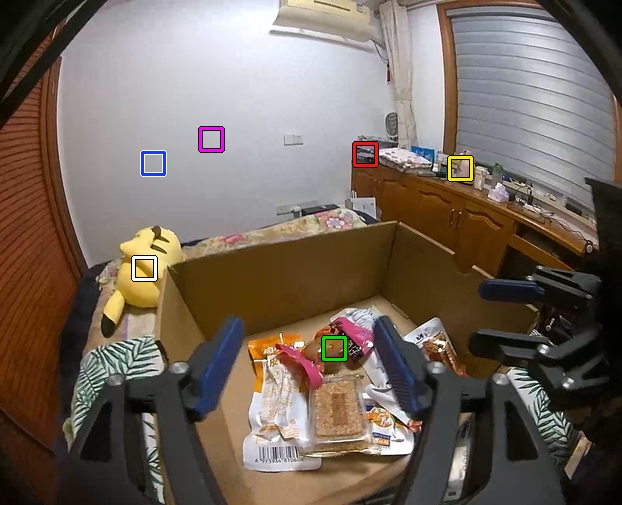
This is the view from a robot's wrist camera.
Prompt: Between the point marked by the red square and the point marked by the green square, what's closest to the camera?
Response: point marked by the green square

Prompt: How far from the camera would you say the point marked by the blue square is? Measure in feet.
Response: 4.5

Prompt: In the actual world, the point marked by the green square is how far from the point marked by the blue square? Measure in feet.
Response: 6.0

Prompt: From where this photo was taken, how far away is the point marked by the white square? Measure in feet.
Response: 2.1

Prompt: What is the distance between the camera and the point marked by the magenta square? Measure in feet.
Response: 5.0

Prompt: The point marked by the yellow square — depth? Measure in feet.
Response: 4.4

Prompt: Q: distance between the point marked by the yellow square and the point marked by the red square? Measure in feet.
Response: 2.9

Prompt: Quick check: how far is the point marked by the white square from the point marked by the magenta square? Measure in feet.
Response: 4.2

